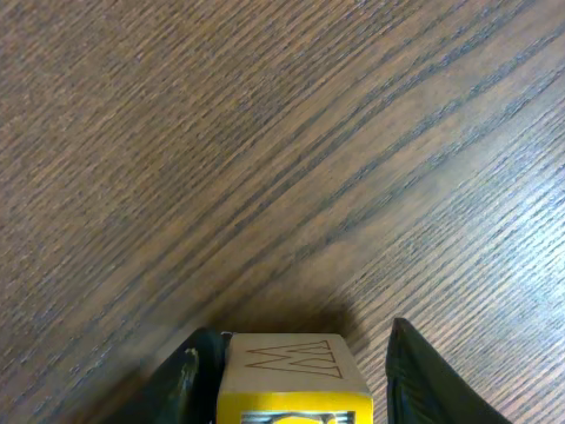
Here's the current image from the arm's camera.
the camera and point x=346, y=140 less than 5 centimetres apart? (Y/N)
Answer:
N
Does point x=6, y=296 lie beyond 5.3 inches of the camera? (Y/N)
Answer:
N
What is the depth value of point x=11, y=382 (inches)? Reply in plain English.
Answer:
In camera coordinates, point x=11, y=382 has a depth of 4.0 inches.
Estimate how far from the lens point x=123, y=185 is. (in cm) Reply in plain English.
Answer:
Point x=123, y=185 is at a depth of 10.1 centimetres.
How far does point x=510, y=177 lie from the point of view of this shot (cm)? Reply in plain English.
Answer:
Along the camera's viewing axis, point x=510, y=177 is 10.4 centimetres out.
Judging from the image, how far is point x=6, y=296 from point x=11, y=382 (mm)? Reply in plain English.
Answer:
The actual distance between point x=6, y=296 and point x=11, y=382 is close to 23 millimetres.
